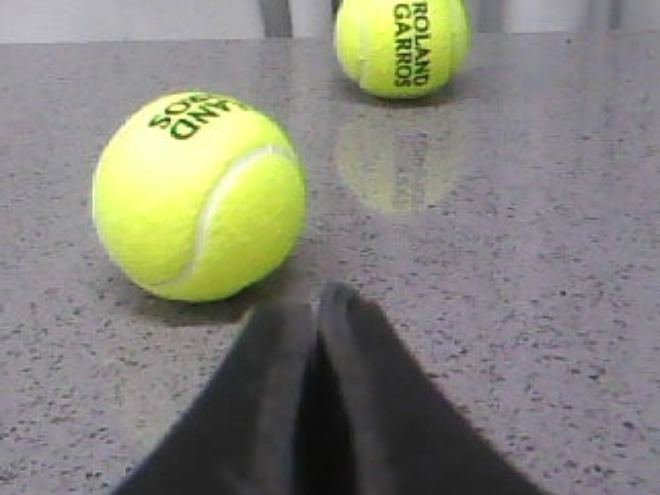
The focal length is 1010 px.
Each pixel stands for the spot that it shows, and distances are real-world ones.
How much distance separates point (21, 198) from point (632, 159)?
0.264 m

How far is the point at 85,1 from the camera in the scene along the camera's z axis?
0.639 metres

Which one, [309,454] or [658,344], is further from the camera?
[658,344]

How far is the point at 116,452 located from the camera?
27.0 cm

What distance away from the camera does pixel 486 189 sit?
41.8cm

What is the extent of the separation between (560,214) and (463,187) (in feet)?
0.148

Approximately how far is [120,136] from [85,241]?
0.256 ft

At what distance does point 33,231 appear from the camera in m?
0.393

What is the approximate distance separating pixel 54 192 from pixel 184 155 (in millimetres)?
146

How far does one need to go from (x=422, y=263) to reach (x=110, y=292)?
10.9 centimetres

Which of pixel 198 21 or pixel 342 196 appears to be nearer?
pixel 342 196

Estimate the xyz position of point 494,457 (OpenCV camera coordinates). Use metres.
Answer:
(0.013, 0.017, 0.084)

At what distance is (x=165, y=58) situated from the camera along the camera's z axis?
61.2 centimetres

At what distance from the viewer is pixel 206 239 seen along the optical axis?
1.000 ft

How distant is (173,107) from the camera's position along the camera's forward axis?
0.317 m

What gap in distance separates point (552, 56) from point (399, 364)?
52.2 centimetres

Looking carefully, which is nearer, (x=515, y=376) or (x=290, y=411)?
(x=290, y=411)

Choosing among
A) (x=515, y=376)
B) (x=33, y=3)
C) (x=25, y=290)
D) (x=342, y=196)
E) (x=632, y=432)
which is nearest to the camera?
(x=632, y=432)

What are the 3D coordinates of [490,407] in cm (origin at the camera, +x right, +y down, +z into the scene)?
(4.4, 4.3, 28.4)

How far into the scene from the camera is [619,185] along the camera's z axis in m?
0.419

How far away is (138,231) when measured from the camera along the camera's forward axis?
307 mm

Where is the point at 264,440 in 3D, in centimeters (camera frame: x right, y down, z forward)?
(-0.6, 1.6, 8.8)

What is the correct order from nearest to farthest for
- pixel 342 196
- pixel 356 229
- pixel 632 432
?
1. pixel 632 432
2. pixel 356 229
3. pixel 342 196
